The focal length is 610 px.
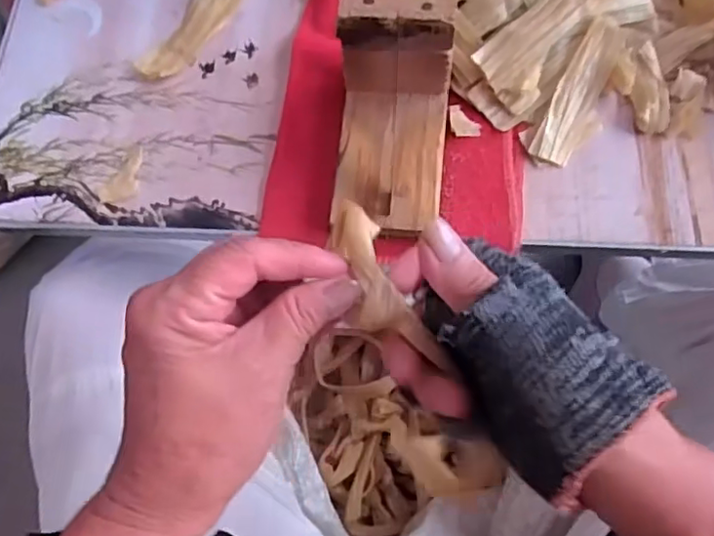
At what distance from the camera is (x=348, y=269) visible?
0.249 meters

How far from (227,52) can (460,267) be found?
25.2cm

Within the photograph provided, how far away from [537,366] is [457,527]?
0.373 meters

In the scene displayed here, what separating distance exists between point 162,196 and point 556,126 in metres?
0.239

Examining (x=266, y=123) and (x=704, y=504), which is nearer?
(x=704, y=504)

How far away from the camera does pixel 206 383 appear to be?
0.717 ft

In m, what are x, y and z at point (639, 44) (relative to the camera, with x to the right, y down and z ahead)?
(0.171, -0.135, 0.363)

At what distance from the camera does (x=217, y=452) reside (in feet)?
0.711

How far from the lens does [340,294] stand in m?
0.244

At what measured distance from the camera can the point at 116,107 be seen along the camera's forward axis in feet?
1.290

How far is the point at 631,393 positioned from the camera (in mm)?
216

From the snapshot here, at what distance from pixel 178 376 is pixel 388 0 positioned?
20.8 cm

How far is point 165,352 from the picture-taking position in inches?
8.57

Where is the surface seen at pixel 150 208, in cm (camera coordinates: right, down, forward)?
(-12.5, -3.6, 37.0)

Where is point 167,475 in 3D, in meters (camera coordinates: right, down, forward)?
(-0.066, 0.072, 0.213)

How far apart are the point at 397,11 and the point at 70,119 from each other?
0.745 feet

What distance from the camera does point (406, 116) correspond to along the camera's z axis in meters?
0.352

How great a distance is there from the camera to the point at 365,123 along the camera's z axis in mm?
354

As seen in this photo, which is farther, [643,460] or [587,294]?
[587,294]

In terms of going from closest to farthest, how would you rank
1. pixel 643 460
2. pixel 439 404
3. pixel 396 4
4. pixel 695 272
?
pixel 643 460, pixel 439 404, pixel 396 4, pixel 695 272

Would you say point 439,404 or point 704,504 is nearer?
point 704,504

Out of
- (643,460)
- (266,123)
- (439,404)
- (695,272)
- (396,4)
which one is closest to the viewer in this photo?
(643,460)

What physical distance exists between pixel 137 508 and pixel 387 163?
215 millimetres
